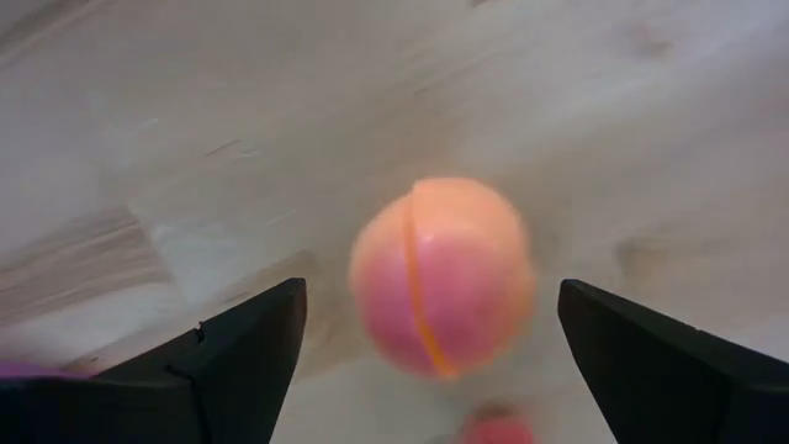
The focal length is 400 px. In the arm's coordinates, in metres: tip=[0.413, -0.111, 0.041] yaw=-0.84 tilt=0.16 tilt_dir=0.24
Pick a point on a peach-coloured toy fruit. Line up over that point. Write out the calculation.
Peach-coloured toy fruit: pixel (441, 276)
Where the gripper would land: (434, 295)
Gap right in the picture ~ 0.001 m
Gap up in the picture ~ 0.007 m
Picture right, in the arm's axes = (cos(yaw), sin(yaw)) = (cos(-0.84), sin(-0.84)) = (0.667, -0.745)
Picture up, in the arm's axes = (-sin(yaw), cos(yaw)) = (0.745, 0.667)
Move = gap right * picture right + gap up * picture up = 0.001 * (0.667, -0.745) + 0.007 * (0.745, 0.667) = (0.006, 0.004) m
New position = tip + move = (0.413, -0.111) + (0.006, 0.004) = (0.419, -0.107) m
Distance to move = sqrt(0.006**2 + 0.004**2) = 0.007 m
Already lined up (within 0.02 m)? 0.007 < 0.02, so yes
